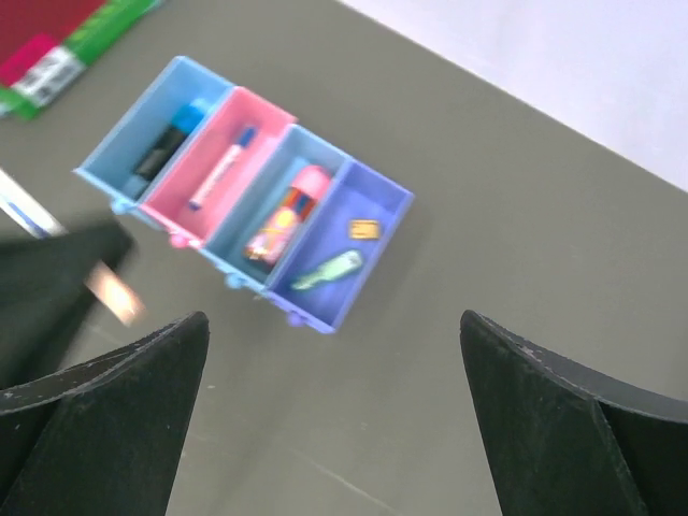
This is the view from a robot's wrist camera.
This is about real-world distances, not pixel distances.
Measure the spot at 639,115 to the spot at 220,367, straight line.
Approximately 56.0 cm.
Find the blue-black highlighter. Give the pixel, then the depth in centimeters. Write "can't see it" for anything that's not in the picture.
169,145, 49.0 cm
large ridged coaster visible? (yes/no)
No.
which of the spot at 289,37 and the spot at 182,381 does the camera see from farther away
The spot at 289,37, by depth.
